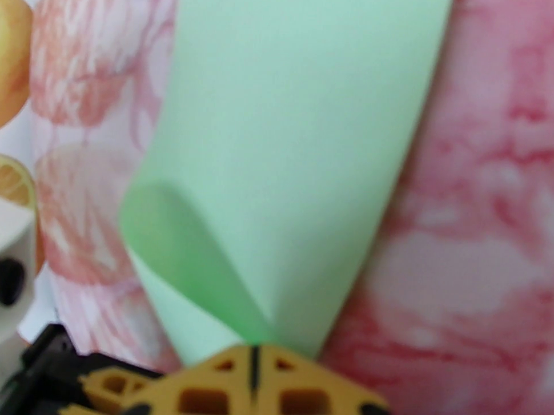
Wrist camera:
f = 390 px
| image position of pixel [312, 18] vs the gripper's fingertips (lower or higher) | higher |
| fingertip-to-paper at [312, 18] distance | 8.5 centimetres |
